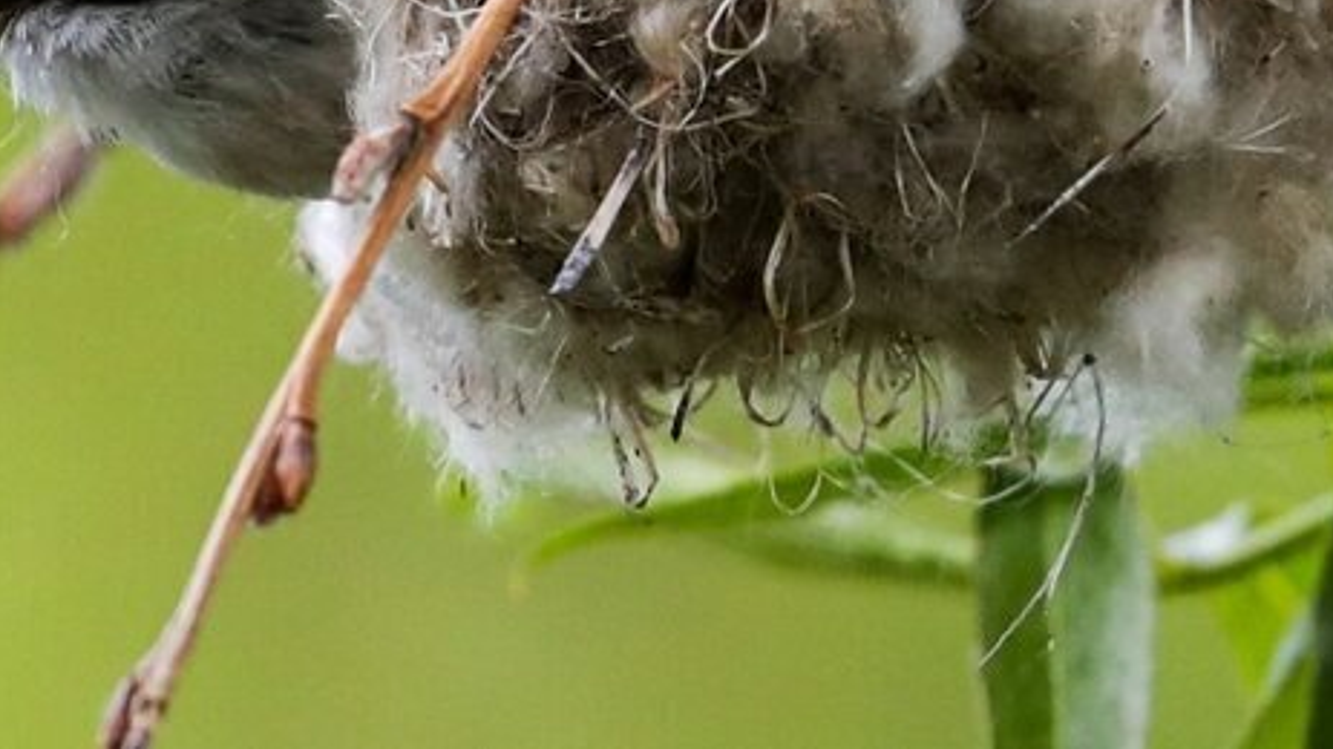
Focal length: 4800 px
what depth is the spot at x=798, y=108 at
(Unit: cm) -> 23 centimeters
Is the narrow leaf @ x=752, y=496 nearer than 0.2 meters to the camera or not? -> No
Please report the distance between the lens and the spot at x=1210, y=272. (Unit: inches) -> 9 inches
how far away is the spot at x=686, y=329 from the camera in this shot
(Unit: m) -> 0.24 meters
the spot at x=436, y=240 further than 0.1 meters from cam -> Yes
